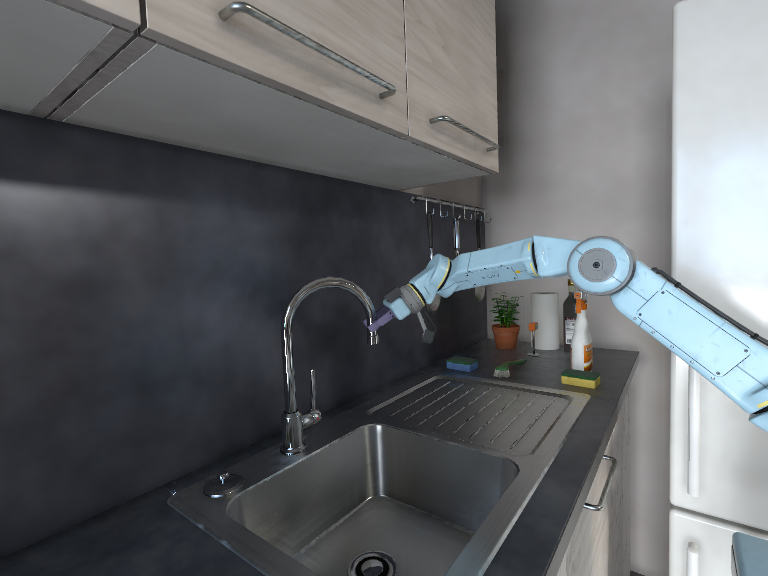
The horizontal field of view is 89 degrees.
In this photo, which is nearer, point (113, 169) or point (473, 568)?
point (473, 568)

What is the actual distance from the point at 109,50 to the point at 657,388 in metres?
1.837

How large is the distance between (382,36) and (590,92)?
4.140 feet

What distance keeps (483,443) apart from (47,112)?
94.2 cm

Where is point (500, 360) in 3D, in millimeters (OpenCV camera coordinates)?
(439, 273, 1483)

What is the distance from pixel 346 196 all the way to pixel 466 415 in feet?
2.180

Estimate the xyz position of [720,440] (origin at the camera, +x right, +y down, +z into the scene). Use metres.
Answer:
(0.752, 0.341, 0.880)

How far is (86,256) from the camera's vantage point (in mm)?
623

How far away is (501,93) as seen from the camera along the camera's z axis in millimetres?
1775

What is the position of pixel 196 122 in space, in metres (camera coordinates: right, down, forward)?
(-0.297, -0.262, 0.623)

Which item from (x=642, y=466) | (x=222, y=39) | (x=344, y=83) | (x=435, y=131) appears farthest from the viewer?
(x=642, y=466)

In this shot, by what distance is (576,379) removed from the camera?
3.797 feet

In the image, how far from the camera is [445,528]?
82.0 cm

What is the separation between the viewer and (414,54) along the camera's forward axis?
2.466 ft

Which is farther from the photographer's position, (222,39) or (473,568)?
(473,568)

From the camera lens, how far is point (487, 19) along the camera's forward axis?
1027mm

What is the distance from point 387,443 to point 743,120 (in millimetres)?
1035

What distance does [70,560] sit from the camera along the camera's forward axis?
538 millimetres

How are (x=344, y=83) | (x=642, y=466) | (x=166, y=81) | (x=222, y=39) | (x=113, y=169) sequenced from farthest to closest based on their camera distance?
(x=642, y=466) → (x=113, y=169) → (x=344, y=83) → (x=166, y=81) → (x=222, y=39)

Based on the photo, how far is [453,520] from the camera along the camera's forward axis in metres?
0.830

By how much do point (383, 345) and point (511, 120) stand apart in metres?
1.206

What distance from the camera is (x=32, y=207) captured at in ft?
1.872

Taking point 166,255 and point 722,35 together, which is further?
point 722,35
